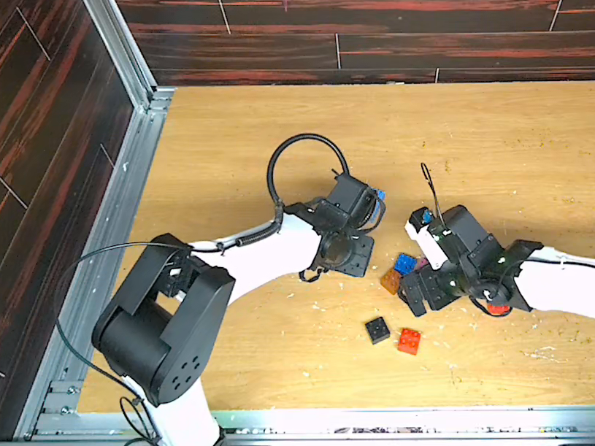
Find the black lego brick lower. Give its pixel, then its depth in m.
(376, 328), 0.868 m
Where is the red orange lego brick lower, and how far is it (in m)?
(409, 341), 0.857 m
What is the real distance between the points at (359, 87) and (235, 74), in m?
0.292
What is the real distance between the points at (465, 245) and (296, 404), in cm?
38.0
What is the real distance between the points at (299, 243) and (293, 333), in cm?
29.6
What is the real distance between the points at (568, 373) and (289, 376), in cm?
44.1
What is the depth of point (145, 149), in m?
1.163
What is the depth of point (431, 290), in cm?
80.4
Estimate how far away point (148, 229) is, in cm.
102.4
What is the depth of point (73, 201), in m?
0.995
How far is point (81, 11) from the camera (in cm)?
102.1
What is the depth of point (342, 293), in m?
0.929
